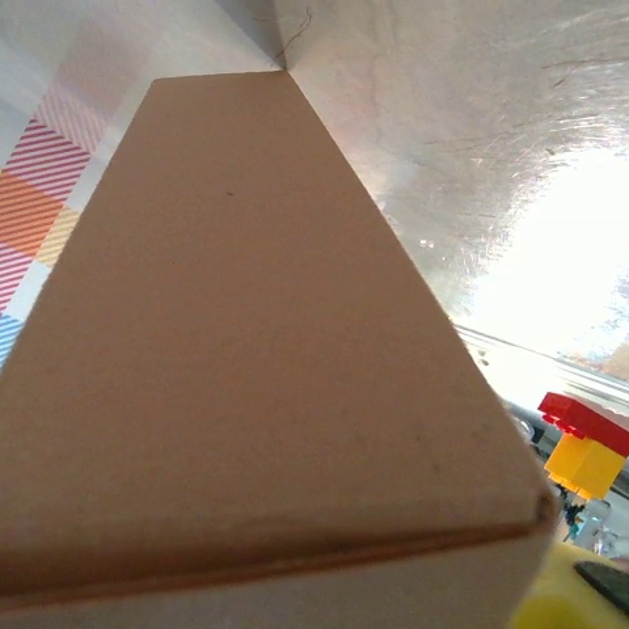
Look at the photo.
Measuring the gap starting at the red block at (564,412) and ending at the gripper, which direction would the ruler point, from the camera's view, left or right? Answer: left
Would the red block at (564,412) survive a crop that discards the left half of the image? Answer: yes
